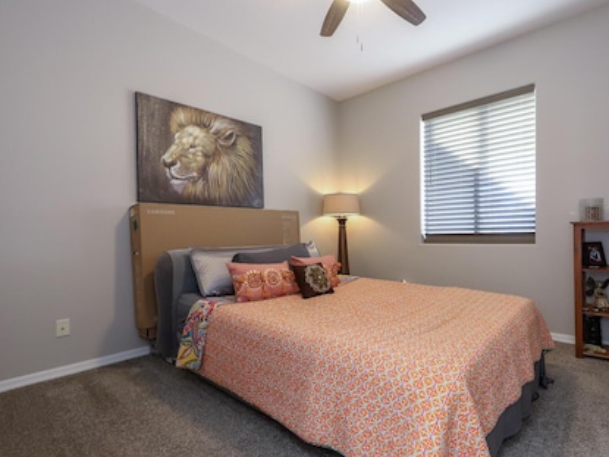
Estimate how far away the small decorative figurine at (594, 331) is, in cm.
259.6
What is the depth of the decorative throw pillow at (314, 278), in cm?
236.3
